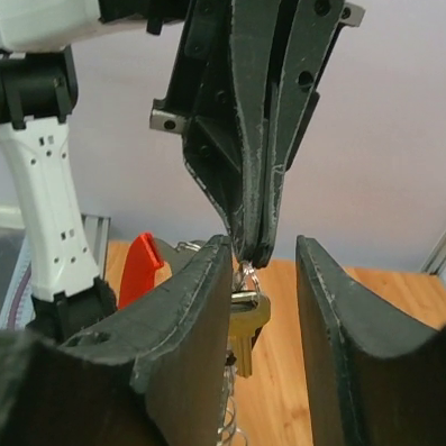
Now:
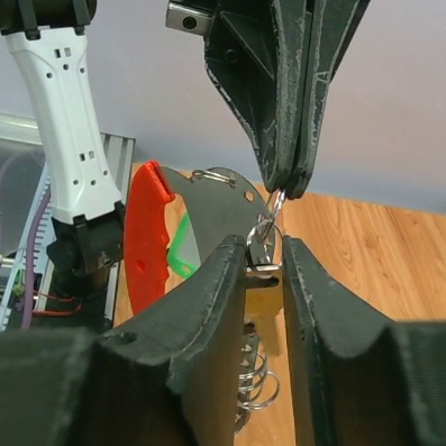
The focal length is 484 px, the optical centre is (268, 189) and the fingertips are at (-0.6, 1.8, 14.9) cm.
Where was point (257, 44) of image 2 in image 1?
[226, 143]
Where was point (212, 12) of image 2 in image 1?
[188, 116]
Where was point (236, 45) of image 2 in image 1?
[209, 143]
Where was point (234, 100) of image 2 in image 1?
[208, 188]
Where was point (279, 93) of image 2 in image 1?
[244, 183]
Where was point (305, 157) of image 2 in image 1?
[267, 234]
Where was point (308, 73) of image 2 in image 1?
[267, 167]
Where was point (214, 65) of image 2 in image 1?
[191, 159]
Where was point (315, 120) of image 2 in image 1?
[274, 204]
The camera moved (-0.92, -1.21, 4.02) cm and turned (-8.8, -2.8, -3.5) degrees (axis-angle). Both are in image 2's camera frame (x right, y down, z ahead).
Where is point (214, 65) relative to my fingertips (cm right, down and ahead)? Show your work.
In image 1: (191, 159)
Lens distortion: too large to triangulate
Depth by eye ≈ 20.2 cm
Right of the camera = (x − centre x) × depth / focal length = (214 − 268) × 20.2 / 484 = -2.3 cm
Down from the camera = (y − centre y) × depth / focal length = (65 − 189) × 20.2 / 484 = -5.2 cm
Offset = (right, down, depth) − fingertips = (-2.3, -5.2, 20.2) − (-0.6, 1.8, 14.9) = (-1.7, -7.0, 5.3) cm
If I closed now, would that point be between the fingertips? no
